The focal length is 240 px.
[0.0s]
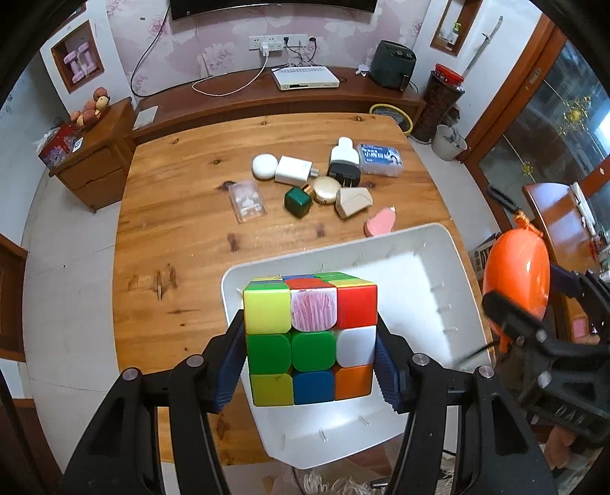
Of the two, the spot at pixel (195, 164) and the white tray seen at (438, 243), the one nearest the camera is the white tray seen at (438, 243).
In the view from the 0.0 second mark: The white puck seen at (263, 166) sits 15 inches from the camera.
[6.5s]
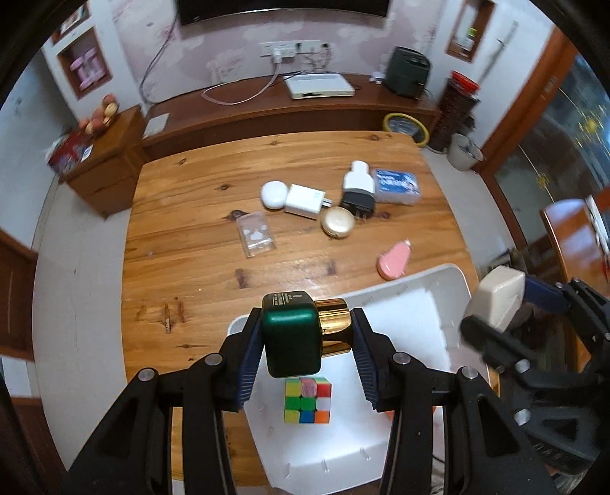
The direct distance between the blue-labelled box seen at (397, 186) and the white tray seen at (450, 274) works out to 7 inches.
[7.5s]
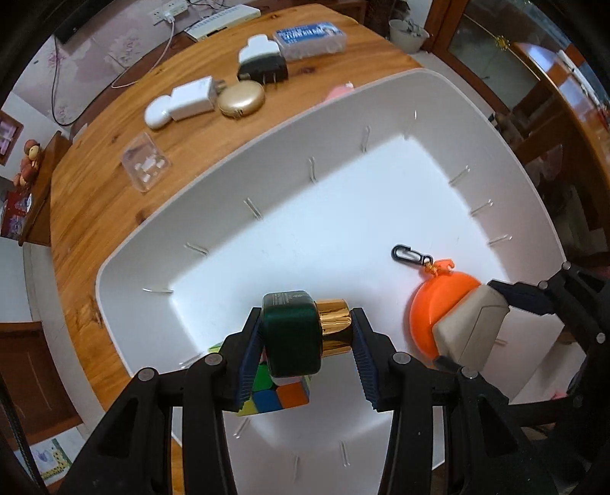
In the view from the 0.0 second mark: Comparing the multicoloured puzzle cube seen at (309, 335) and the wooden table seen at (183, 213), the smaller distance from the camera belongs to the multicoloured puzzle cube.
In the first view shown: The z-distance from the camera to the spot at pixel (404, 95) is 43 inches.
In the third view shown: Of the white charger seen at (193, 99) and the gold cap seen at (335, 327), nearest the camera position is the gold cap.
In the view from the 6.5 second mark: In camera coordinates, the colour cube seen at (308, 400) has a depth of 9 inches.
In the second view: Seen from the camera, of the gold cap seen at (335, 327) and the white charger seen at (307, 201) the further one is the white charger.
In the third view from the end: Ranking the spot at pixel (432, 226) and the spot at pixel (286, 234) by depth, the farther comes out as the spot at pixel (286, 234).
